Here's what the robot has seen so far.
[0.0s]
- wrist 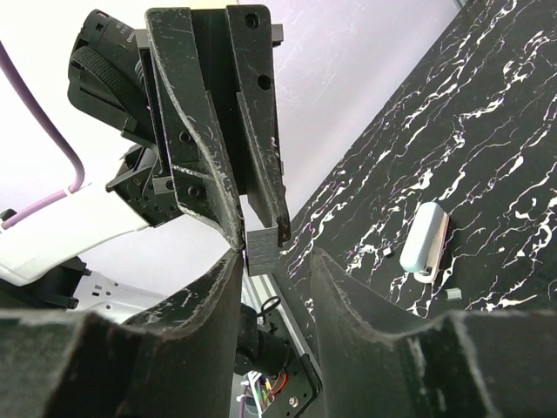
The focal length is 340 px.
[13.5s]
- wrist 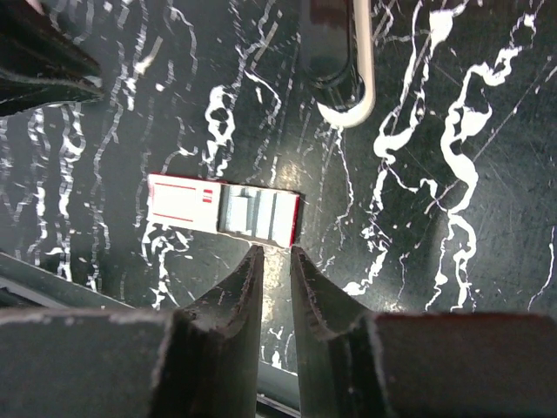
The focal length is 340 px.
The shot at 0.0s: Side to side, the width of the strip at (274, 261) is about 0.013 m.
